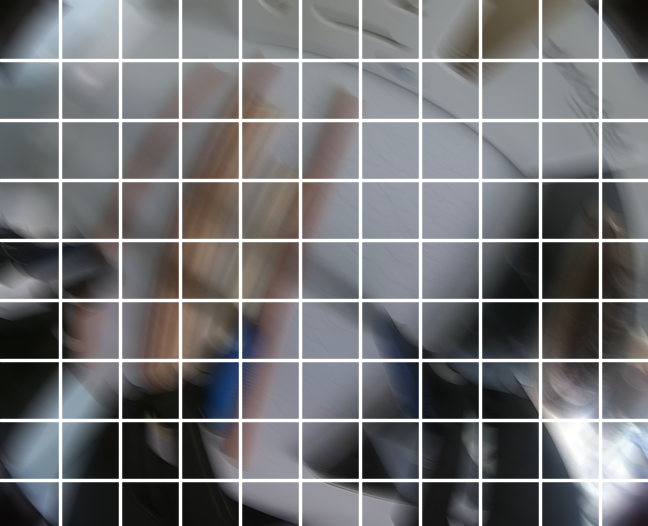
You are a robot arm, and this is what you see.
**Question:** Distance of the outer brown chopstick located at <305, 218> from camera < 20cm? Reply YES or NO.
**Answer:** YES

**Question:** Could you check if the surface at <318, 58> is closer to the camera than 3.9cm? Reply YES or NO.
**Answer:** NO

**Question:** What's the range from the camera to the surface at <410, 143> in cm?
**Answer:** 9.8

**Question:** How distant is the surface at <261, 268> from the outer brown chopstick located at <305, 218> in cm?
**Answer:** 2.9

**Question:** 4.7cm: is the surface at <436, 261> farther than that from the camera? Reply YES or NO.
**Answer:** YES

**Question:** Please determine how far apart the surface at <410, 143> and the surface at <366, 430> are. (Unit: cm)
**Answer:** 15.0

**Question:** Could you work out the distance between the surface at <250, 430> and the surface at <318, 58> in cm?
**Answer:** 20.7

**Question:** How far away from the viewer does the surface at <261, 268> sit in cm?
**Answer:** 10.8

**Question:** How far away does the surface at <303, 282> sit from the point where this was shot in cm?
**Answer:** 10.6

